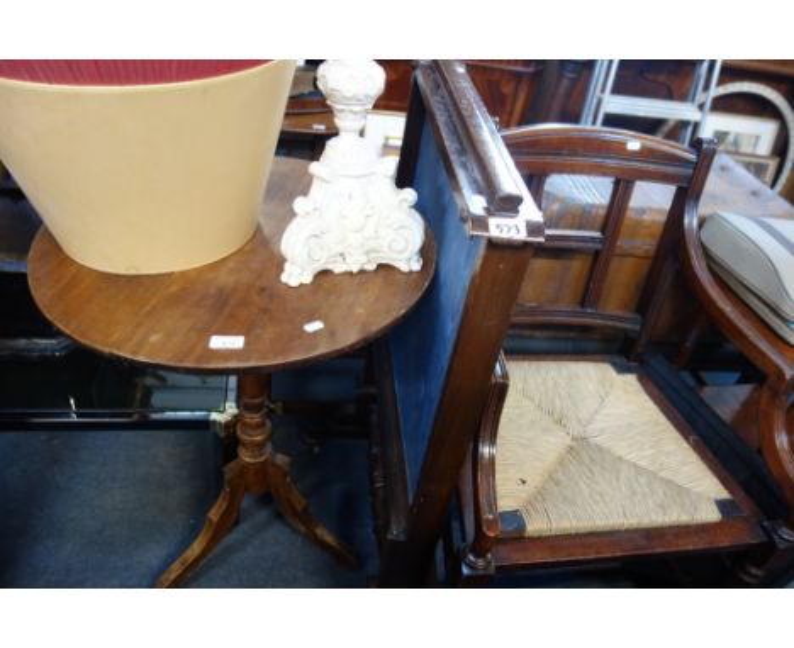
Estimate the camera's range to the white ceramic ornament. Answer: 1.105 metres
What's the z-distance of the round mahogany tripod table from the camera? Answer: 1.032 metres
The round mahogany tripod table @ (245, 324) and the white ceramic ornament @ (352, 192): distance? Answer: 0.239 metres
